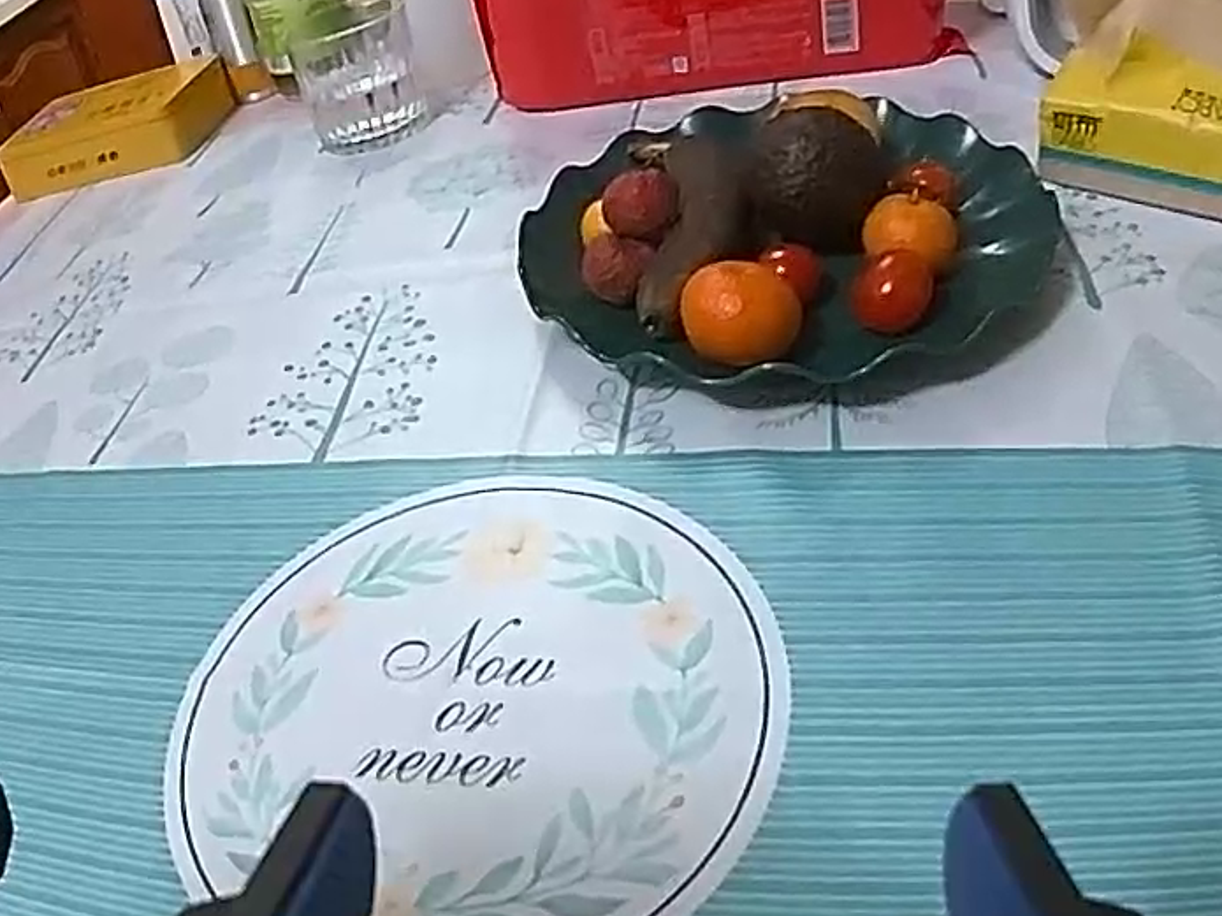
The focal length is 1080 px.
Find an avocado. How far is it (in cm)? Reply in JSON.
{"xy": [814, 178], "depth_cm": 43.4}
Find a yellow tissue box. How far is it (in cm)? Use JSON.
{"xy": [141, 122], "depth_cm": 68.8}
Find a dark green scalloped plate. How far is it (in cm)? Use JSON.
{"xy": [1010, 225], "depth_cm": 44.8}
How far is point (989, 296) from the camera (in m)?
0.41
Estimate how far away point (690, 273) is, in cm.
42.7
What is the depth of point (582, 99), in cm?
63.6
